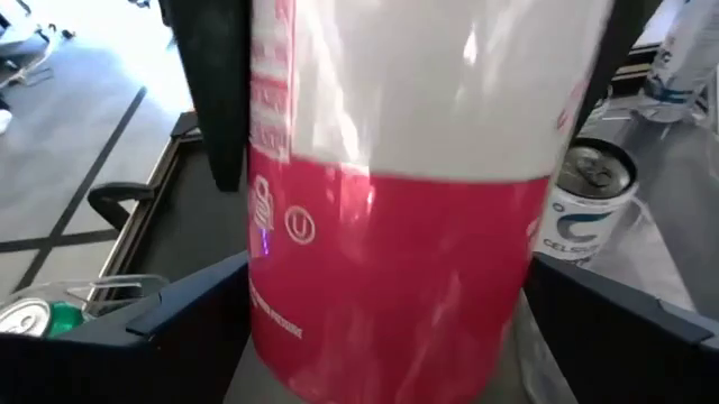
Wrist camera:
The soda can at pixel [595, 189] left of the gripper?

No.

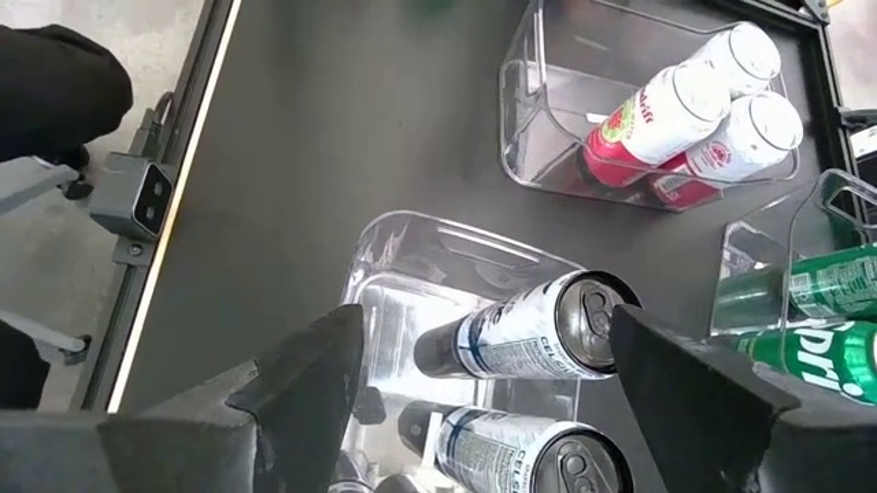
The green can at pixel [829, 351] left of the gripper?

No.

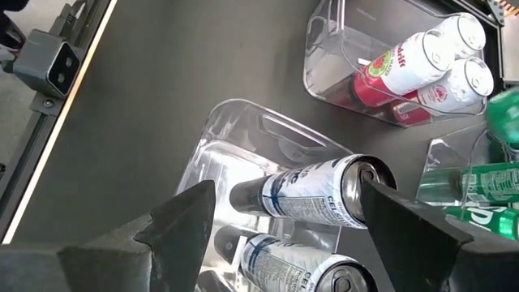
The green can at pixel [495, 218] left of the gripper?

No.

